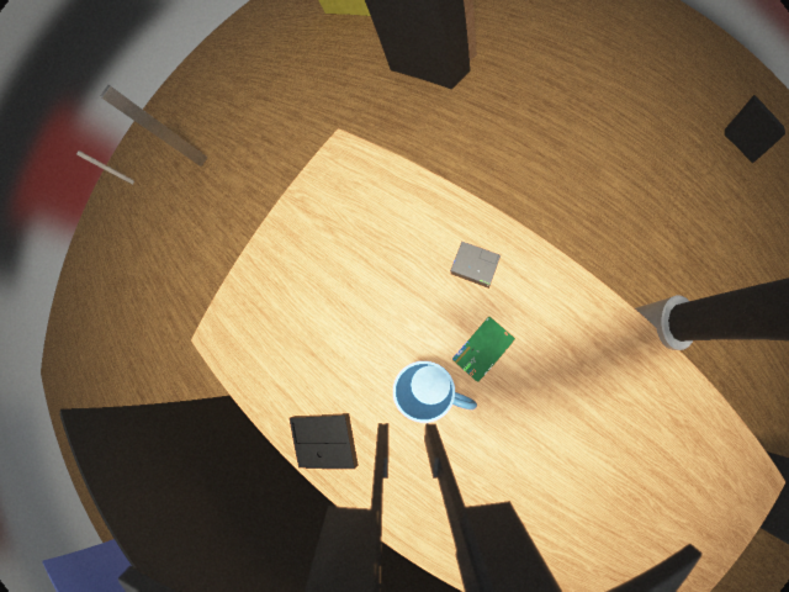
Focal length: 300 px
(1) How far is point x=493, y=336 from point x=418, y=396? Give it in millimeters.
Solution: 143 millimeters.
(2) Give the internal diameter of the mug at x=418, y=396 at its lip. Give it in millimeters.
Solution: 72 millimeters.
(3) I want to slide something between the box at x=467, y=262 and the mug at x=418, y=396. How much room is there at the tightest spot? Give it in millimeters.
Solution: 132 millimeters.
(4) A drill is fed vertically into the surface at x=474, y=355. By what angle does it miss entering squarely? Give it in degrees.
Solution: 0 degrees.
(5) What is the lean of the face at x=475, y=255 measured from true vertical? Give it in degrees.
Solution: 90 degrees.
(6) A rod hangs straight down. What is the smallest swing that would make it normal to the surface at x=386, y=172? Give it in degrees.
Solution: 0 degrees.
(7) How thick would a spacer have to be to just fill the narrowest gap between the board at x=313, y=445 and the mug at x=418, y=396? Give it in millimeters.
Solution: 107 millimeters.
